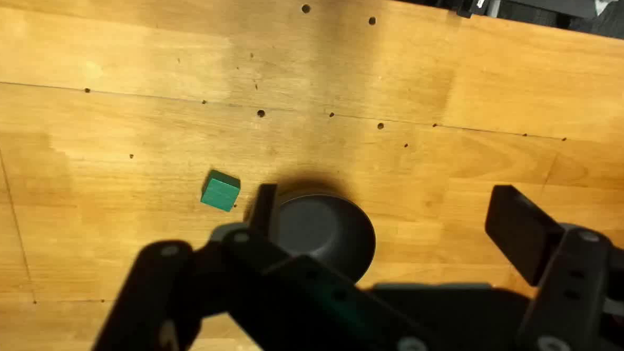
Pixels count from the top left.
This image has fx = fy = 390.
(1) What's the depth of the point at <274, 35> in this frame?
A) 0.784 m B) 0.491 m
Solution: B)
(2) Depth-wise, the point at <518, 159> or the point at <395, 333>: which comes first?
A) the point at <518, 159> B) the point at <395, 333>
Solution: B)
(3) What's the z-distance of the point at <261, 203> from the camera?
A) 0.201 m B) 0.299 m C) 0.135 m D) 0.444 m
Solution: C)
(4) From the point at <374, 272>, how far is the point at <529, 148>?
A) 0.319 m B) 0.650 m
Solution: A)
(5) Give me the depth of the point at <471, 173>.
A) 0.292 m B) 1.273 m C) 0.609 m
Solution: C)
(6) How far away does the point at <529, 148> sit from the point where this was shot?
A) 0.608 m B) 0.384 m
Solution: A)
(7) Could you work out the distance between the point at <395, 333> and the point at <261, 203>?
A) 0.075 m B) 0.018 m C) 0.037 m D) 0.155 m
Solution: A)
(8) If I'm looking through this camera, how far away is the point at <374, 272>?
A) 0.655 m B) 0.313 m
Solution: A)
